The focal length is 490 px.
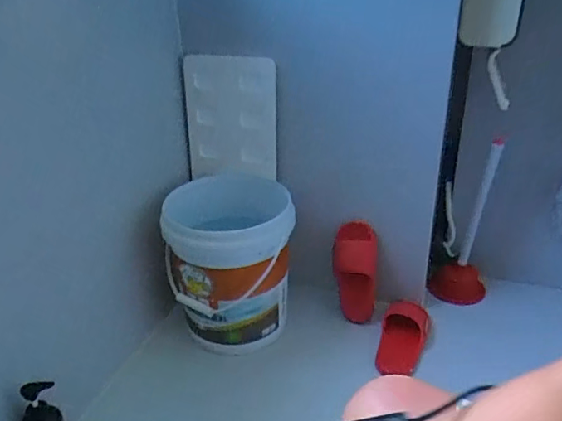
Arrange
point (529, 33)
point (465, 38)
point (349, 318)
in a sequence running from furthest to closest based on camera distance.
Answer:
point (349, 318) > point (465, 38) > point (529, 33)

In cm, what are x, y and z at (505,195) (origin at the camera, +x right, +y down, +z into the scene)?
(59.7, -4.1, 129.9)

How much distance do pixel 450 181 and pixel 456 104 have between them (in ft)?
0.758

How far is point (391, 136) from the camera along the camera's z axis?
1205 millimetres

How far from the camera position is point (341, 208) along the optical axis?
3.920 feet

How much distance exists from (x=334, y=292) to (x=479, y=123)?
66.5 cm

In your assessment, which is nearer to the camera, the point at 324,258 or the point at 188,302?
the point at 188,302

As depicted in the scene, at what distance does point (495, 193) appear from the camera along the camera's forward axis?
1295mm

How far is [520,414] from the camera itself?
361 millimetres

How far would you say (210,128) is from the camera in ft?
4.073

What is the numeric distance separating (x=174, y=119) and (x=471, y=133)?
0.856 m

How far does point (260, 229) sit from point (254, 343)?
13.39 inches

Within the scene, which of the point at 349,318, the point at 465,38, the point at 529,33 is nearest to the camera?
the point at 529,33

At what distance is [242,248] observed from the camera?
103.2 cm

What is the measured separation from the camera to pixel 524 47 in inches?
43.10

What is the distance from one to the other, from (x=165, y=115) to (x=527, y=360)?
3.661 ft

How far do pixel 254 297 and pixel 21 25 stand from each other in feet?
2.555

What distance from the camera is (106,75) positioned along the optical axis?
115.4 centimetres

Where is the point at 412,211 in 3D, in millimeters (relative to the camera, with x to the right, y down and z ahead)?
(367, 4, 1364)

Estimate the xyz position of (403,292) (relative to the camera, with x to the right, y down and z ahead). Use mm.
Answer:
(343, 231, 1359)

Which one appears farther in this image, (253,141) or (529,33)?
(253,141)

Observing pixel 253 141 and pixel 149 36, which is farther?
pixel 253 141

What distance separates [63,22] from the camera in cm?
104.6
